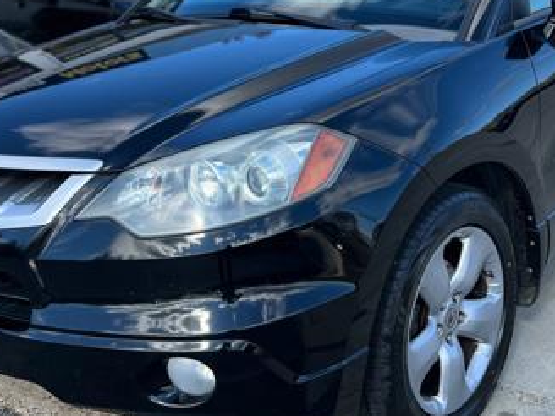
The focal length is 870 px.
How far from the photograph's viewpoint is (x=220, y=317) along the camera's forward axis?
2.08 meters

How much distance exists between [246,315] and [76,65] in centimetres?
123

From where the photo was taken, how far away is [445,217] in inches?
93.9

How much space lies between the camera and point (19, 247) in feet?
7.23

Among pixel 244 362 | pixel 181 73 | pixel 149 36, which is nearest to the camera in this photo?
pixel 244 362

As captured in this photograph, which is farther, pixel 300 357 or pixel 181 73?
pixel 181 73

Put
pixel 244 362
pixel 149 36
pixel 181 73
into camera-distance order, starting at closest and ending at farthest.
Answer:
pixel 244 362 < pixel 181 73 < pixel 149 36

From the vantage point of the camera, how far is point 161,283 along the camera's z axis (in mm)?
2110

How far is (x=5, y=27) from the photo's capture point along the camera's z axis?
7937 millimetres

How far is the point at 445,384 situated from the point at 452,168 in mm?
657

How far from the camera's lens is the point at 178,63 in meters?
2.70

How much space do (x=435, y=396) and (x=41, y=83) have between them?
5.02 feet

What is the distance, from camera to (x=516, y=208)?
289 centimetres

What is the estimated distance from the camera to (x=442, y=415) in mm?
2595

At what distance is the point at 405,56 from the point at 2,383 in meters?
1.87

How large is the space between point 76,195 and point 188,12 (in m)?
1.46

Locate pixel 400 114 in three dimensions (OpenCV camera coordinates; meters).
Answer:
(0.33, -0.26, 2.33)

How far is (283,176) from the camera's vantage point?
2.14m

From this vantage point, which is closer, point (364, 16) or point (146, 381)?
point (146, 381)

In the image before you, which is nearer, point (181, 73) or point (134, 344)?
point (134, 344)

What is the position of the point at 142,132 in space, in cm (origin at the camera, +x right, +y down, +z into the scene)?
(-34, -19, 225)

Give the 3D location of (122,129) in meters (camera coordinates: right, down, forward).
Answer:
(-0.40, -0.21, 2.28)

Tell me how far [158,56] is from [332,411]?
127 cm
